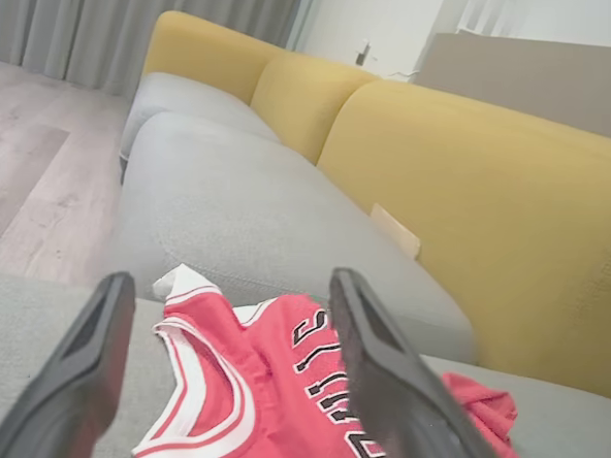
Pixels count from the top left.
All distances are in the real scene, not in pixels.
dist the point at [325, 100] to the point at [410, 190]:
0.72 m
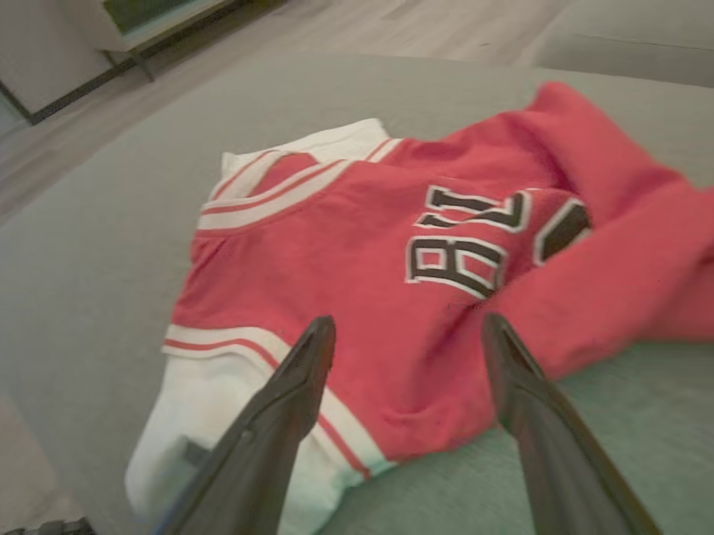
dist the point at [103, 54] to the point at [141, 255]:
2.20 m
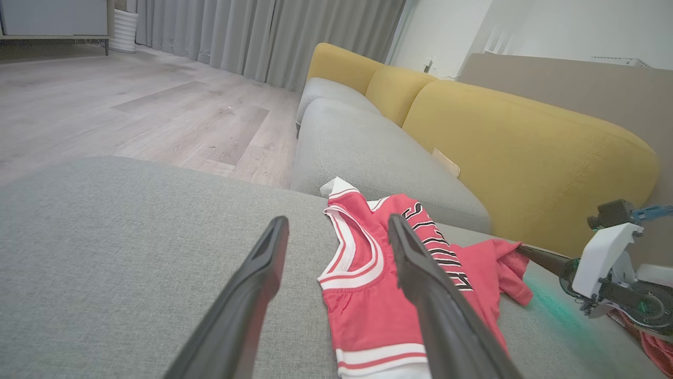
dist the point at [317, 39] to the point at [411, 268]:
3.80 m
